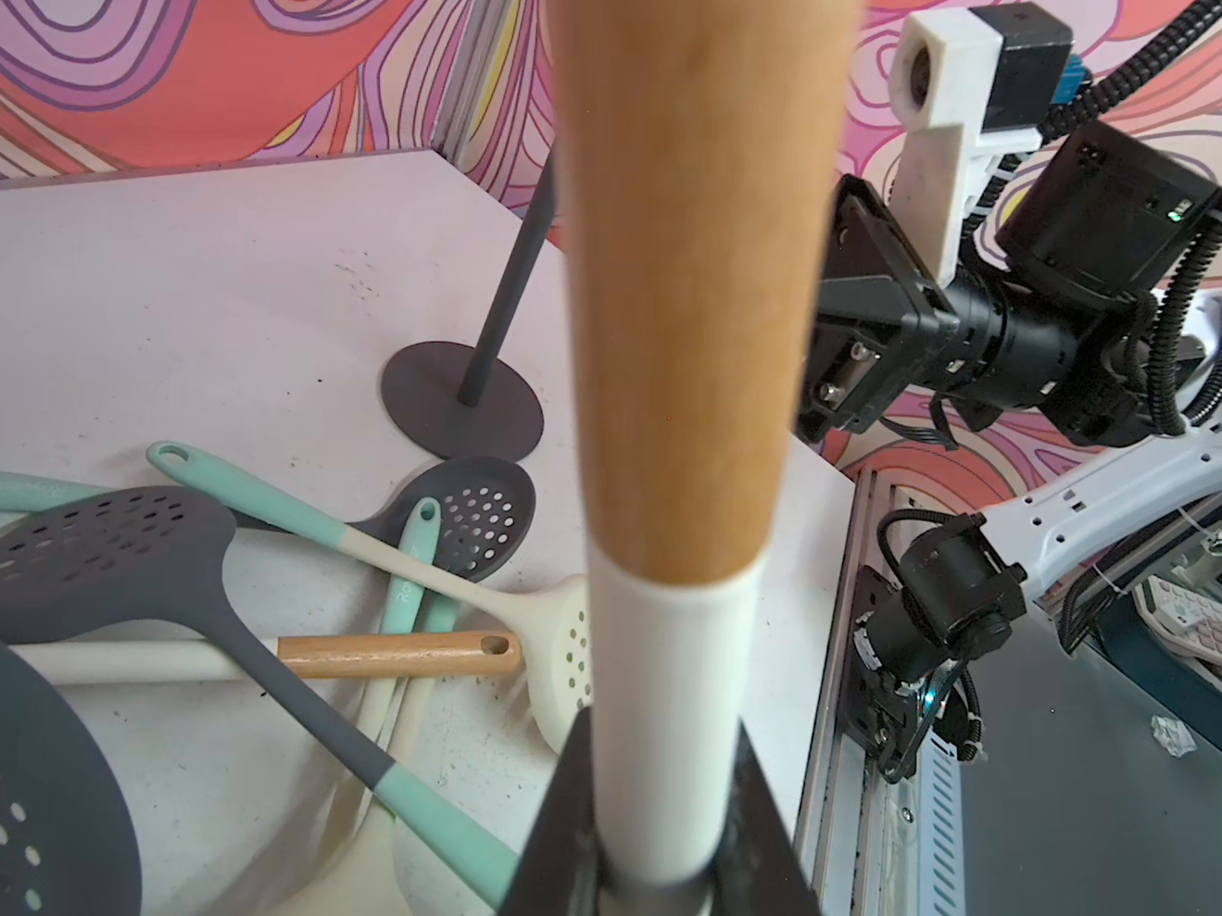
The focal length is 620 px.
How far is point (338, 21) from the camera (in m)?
0.662
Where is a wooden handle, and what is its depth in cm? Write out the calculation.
Location: (465, 651)
Edge pixels: (278, 656), (521, 652)
Span in the image = sqrt((521 - 278)**2 + (656 - 652)**2) = 243 px
Physical span ~ 11.9 cm
Distance from the camera = focal length * physical span / span in the image = 620 * 11.9 / 243 = 30.4 cm
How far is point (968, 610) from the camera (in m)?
0.472
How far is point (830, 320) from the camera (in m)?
0.227
